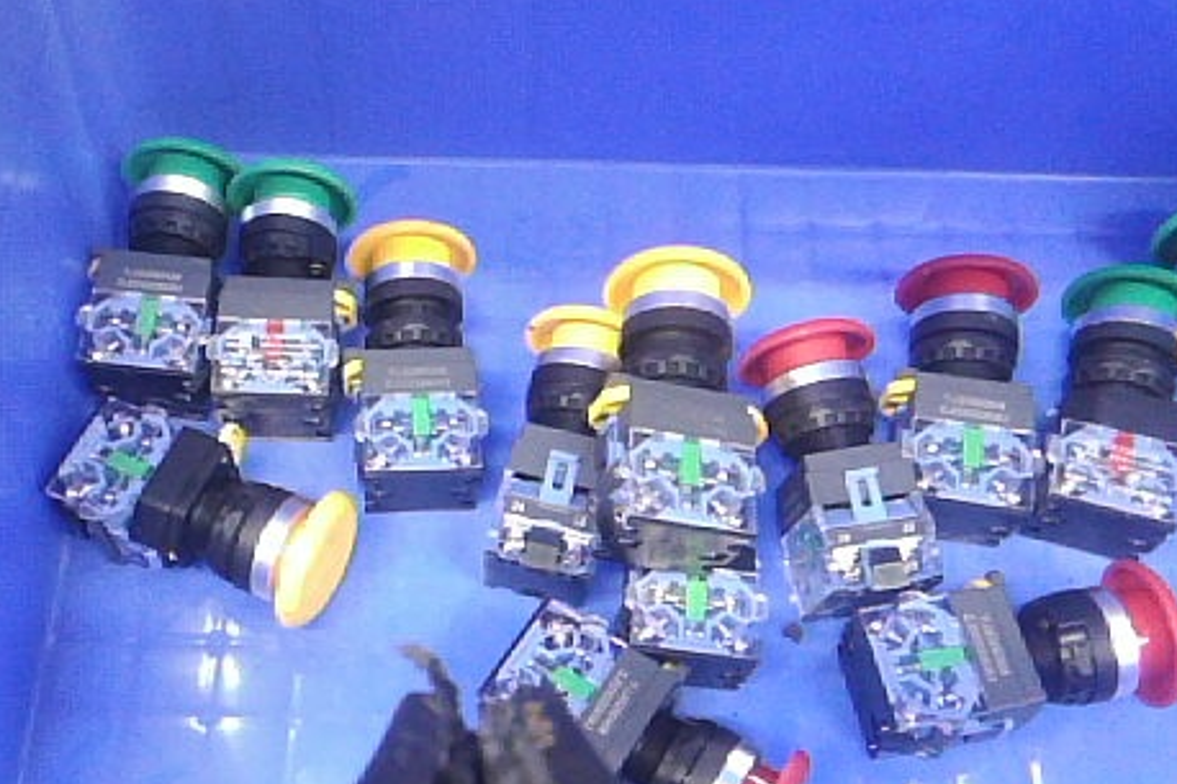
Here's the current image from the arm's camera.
physical length of the yellow button at (x=319, y=546): 3.8 cm
the yellow button at (x=319, y=546) depth: 32.9 cm
